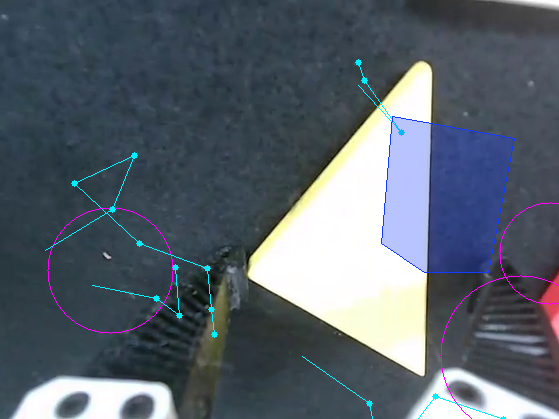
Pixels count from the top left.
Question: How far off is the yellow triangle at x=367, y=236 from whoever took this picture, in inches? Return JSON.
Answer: {"answer_in": 4.7}

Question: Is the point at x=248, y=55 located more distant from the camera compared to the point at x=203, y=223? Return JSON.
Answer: {"answer": false}

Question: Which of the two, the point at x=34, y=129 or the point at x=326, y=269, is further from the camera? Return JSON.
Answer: {"answer": "point at x=326, y=269"}

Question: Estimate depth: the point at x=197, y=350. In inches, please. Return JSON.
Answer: {"answer_in": 3.5}

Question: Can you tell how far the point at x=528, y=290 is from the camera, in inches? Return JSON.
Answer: {"answer_in": 4.0}

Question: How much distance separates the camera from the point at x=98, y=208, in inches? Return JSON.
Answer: {"answer_in": 4.6}

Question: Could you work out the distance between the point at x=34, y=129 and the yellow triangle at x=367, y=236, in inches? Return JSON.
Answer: {"answer_in": 3.8}

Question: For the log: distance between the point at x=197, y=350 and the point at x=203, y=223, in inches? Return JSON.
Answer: {"answer_in": 1.6}

